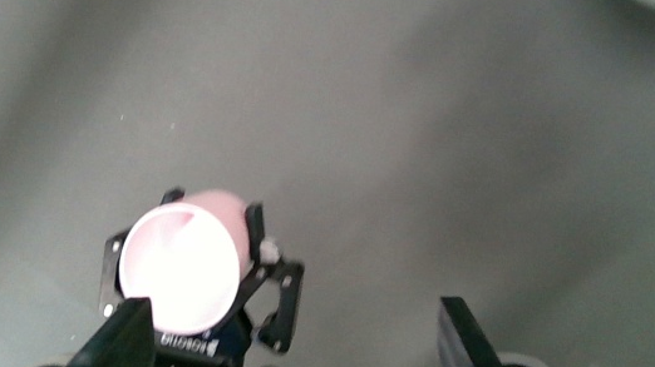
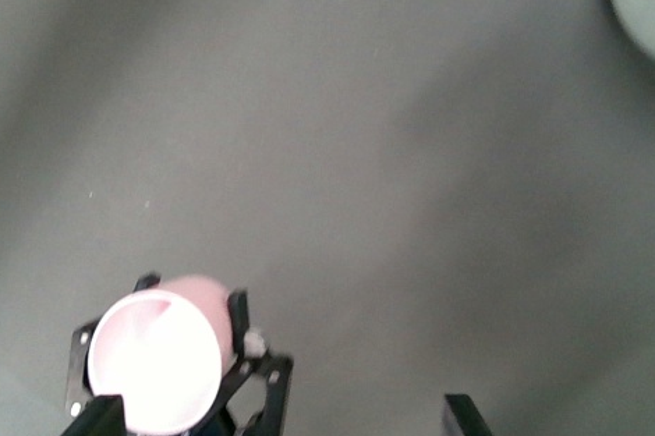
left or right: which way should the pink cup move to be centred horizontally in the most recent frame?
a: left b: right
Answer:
b
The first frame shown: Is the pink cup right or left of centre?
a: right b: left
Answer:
b
